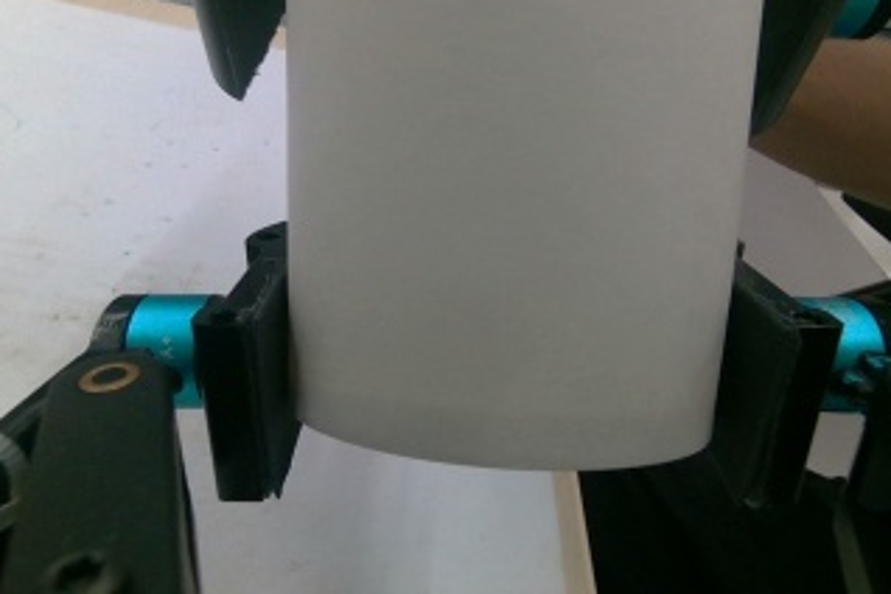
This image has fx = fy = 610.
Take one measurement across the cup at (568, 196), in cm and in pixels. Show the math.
Actual size ≈ 5.8 cm
Edges: (289, 196), (741, 196)
Apparent size = 741 - 289 = 452 px
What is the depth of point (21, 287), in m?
0.256
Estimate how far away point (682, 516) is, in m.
0.356
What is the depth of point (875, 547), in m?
0.065
